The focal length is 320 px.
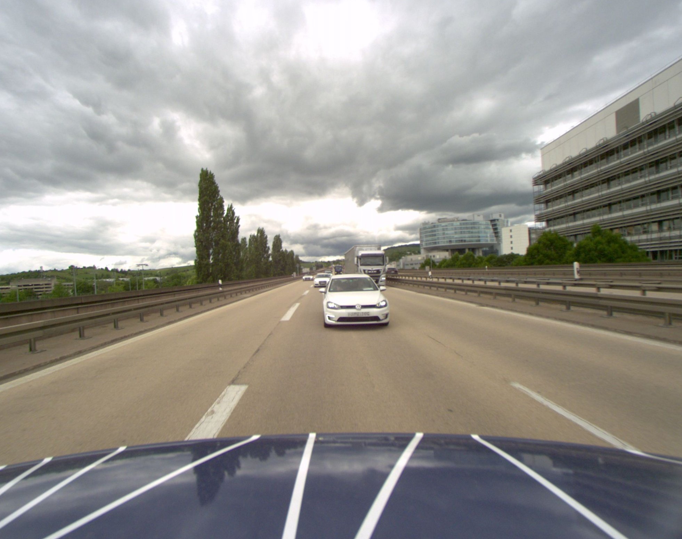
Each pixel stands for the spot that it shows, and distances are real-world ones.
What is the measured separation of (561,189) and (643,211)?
838 inches

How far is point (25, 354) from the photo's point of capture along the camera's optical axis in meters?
5.78

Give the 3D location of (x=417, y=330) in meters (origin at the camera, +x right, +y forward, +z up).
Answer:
(2.03, 8.89, -1.67)

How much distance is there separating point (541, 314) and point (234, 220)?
5764cm

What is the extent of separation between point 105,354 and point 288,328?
4.57 metres

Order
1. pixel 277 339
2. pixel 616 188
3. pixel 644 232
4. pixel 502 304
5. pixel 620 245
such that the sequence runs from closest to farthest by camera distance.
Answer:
pixel 277 339, pixel 502 304, pixel 620 245, pixel 644 232, pixel 616 188

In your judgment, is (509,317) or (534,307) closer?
(509,317)

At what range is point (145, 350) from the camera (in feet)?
22.6

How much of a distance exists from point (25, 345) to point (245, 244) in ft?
223

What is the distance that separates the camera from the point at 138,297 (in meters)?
11.1

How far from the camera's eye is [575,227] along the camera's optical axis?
215 ft

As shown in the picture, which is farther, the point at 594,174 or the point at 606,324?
the point at 594,174

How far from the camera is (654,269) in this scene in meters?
22.4

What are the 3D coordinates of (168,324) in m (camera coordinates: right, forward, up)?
(-5.87, 10.08, -1.85)

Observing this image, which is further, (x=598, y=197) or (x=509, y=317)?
(x=598, y=197)

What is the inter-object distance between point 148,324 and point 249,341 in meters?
4.84

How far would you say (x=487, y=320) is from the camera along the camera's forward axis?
10.2m

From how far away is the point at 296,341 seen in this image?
7640 millimetres

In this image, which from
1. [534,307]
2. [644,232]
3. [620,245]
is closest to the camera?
[534,307]

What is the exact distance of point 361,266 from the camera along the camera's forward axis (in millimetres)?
29485

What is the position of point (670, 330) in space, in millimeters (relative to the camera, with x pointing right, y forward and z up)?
(6951, 7440, -1317)

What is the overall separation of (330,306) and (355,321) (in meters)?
0.90

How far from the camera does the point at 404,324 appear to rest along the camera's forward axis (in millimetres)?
9906
